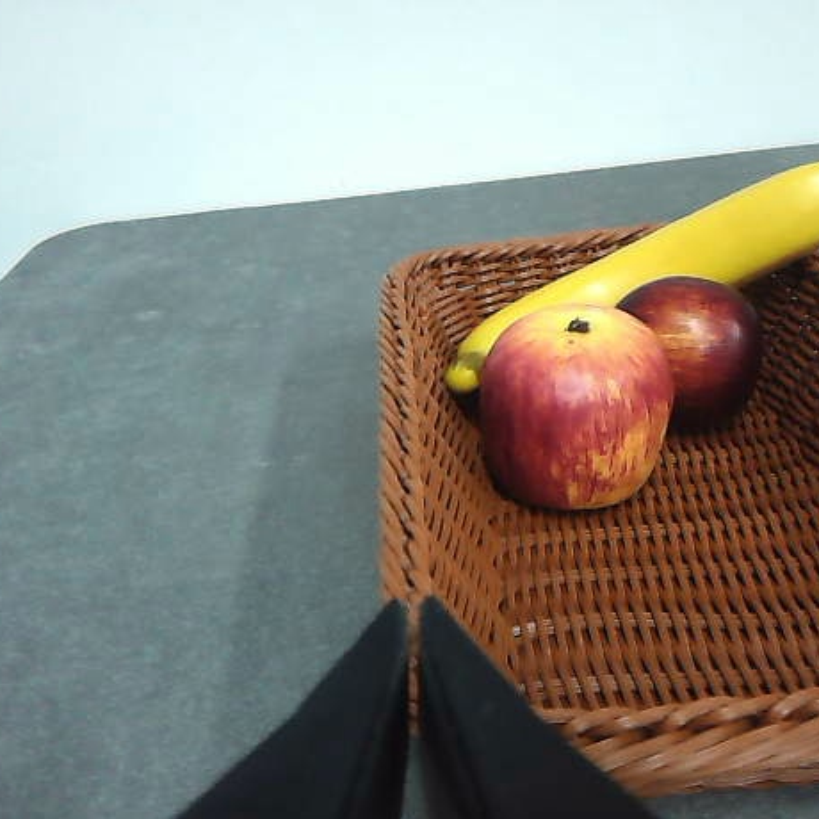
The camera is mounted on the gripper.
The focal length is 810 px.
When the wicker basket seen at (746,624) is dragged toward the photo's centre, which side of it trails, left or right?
right
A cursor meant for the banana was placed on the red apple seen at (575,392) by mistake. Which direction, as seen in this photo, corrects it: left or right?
right
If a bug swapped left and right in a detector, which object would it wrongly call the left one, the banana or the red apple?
the banana
